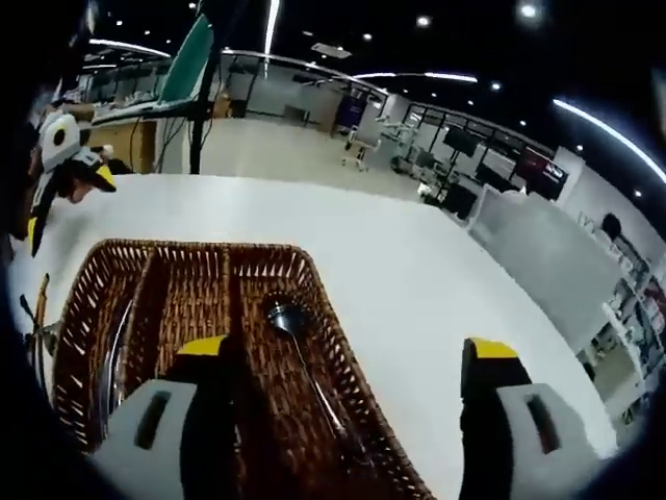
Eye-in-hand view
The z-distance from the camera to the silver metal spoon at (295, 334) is 18.1 cm.
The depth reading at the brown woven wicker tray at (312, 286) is 19.5 cm.
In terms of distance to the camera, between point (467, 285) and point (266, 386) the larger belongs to point (467, 285).
